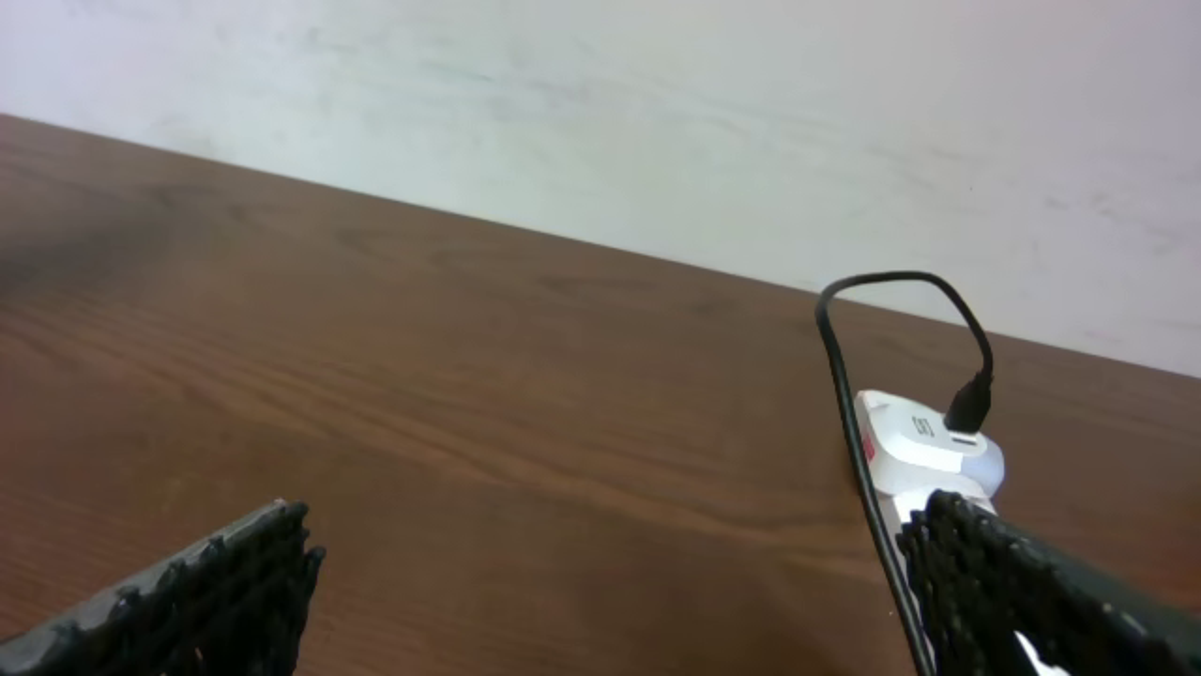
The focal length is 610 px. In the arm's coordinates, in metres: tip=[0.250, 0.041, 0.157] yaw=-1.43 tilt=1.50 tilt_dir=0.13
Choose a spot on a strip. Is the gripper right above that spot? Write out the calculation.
Strip: pixel (931, 451)
Going straight down, the gripper lands: below the image
Gap right in the image ≈ 0.193 m
Gap up in the image ≈ 0.184 m
Image right, in the arm's axes = (cos(yaw), sin(yaw)) = (cos(-1.43), sin(-1.43)) = (0.140, -0.990)
Image up, in the arm's axes = (-sin(yaw), cos(yaw)) = (0.990, 0.140)
Move = gap right × image right + gap up × image up = 0.193 × (0.140, -0.990) + 0.184 × (0.990, 0.140) = (0.209, -0.165) m
Target = tip + move = (0.250, 0.041) + (0.209, -0.165) = (0.459, -0.124) m
Length of the move = √(0.209² + (-0.165)²) = 0.266 m
Lined up (within 0.02 m)? 0.266 ≥ 0.02, so no
